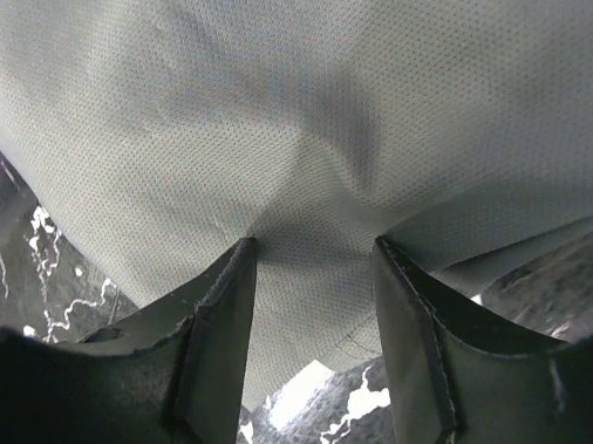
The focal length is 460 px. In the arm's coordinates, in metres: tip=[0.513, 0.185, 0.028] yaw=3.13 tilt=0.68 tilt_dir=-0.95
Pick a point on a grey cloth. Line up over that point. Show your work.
Grey cloth: pixel (315, 79)
Going straight down, the gripper lands at: (313, 248)
Gap right in the picture: about 0.006 m
Gap up in the picture: about 0.055 m
Picture right, in the arm's axes = (cos(yaw), sin(yaw)) = (cos(3.13), sin(3.13)) = (-1.000, 0.012)
Picture up, in the arm's axes = (-sin(yaw), cos(yaw)) = (-0.012, -1.000)
Move = gap right * picture right + gap up * picture up = 0.006 * (-1.000, 0.012) + 0.055 * (-0.012, -1.000) = (-0.007, -0.055) m
New position = tip + move = (0.513, 0.185) + (-0.007, -0.055) = (0.506, 0.130) m
Length of the move = sqrt((-0.007)^2 + (-0.055)^2) = 0.055 m
Lined up to begin with (within 0.02 m)? 0.055 >= 0.02, so no
